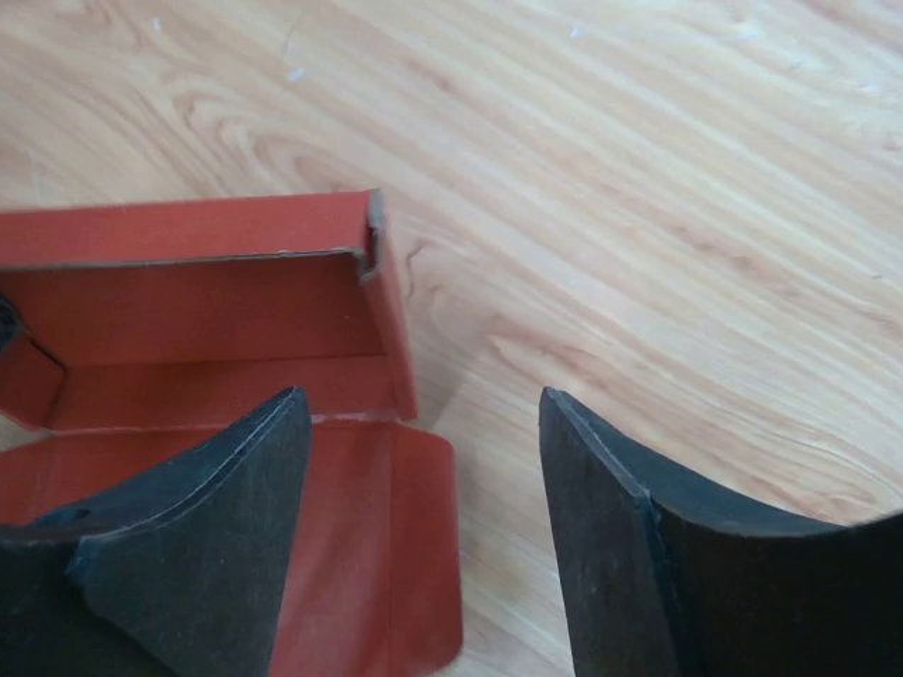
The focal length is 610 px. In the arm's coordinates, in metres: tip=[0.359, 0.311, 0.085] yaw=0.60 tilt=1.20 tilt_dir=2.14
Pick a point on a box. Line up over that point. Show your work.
Box: at (199, 303)
Going straight down, the gripper lands at: (396, 439)
Offset right in the image ≈ -0.058 m
Offset up in the image ≈ 0.035 m
Image right, in the arm's axes = (cos(yaw), sin(yaw)) = (cos(0.60), sin(0.60)) = (0.825, 0.565)
Image up, in the arm's axes = (-sin(yaw), cos(yaw)) = (-0.565, 0.825)
Move = offset right × image right + offset up × image up = -0.058 × (0.825, 0.565) + 0.035 × (-0.565, 0.825) = (-0.068, -0.004) m
New position = tip + move = (0.359, 0.311) + (-0.068, -0.004) = (0.291, 0.307) m
Distance to move = √((-0.068)² + (-0.004)²) = 0.068 m
Lined up to begin with (within 0.02 m)? 0.068 ≥ 0.02, so no
